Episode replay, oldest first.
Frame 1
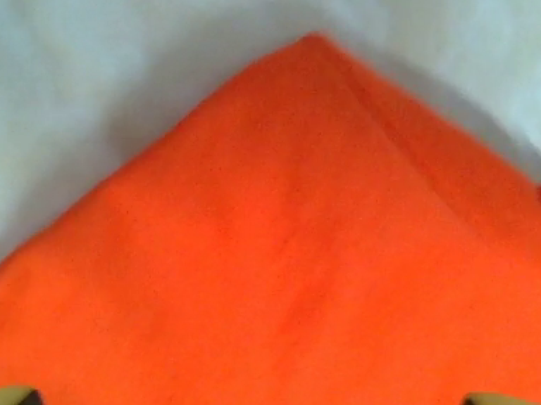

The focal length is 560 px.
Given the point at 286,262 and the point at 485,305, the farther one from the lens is the point at 485,305.
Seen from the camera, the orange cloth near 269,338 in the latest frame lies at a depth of 0.168 meters.
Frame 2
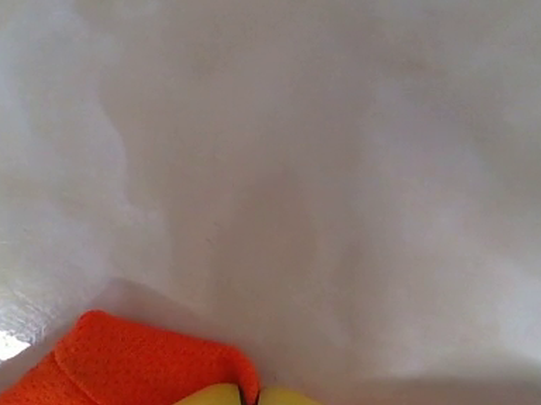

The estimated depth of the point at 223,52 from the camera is 0.081 meters.
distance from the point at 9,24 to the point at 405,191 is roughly 0.064 meters
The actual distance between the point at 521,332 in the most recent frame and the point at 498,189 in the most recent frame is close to 0.025 meters.
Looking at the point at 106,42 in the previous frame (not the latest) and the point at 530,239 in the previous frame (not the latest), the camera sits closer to the point at 106,42 in the previous frame (not the latest).
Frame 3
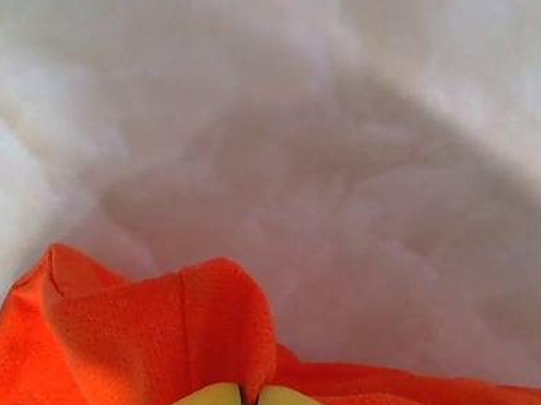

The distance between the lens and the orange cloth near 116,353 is 0.099 meters.
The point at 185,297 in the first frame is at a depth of 0.155 meters.
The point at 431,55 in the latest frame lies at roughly 0.177 meters from the camera.
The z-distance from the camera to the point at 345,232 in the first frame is 0.169 meters.
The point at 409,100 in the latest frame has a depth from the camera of 0.177 meters.
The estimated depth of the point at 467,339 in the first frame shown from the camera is 0.193 meters.
